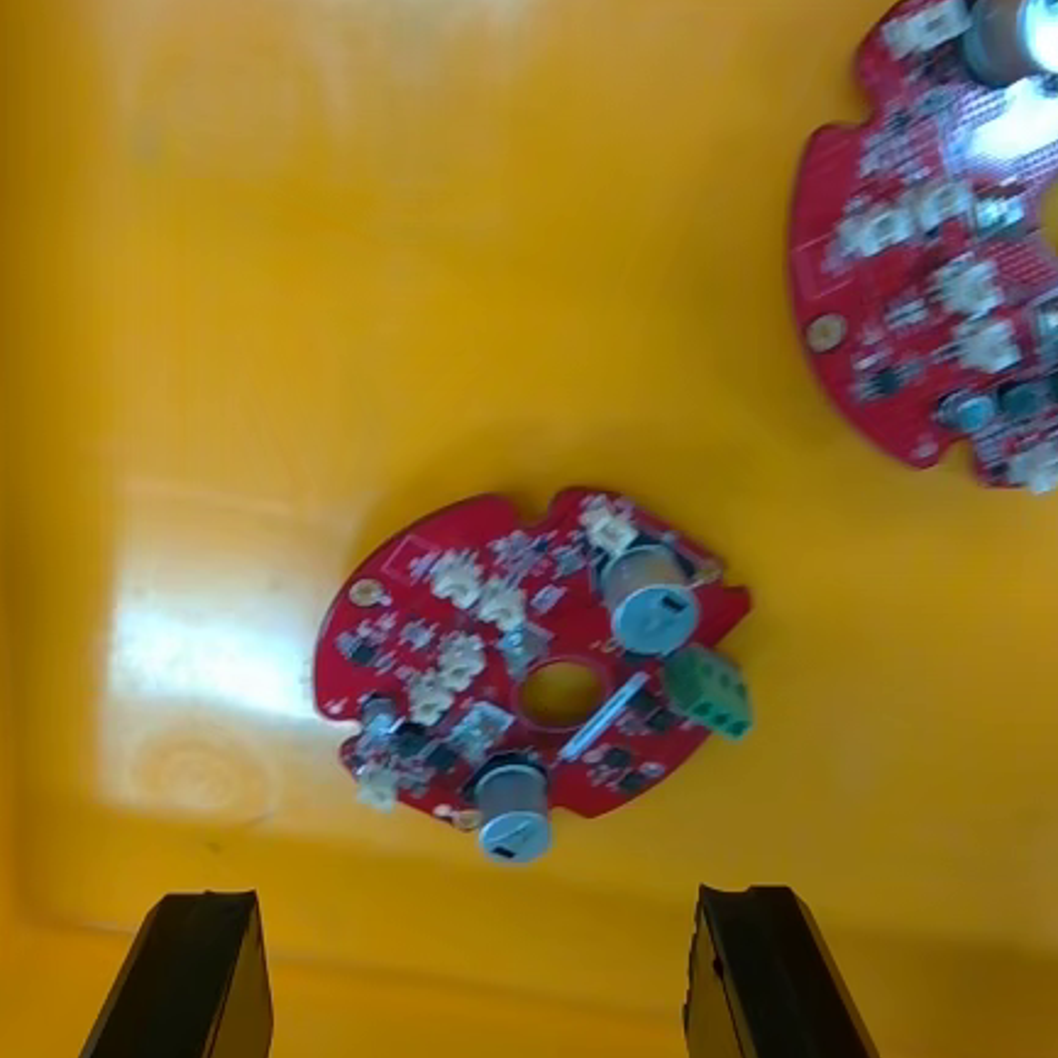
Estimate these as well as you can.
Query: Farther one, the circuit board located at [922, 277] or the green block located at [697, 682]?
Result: The green block
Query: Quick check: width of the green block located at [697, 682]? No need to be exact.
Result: About 2 cm
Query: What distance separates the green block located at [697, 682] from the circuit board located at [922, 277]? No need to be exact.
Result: About 9 cm
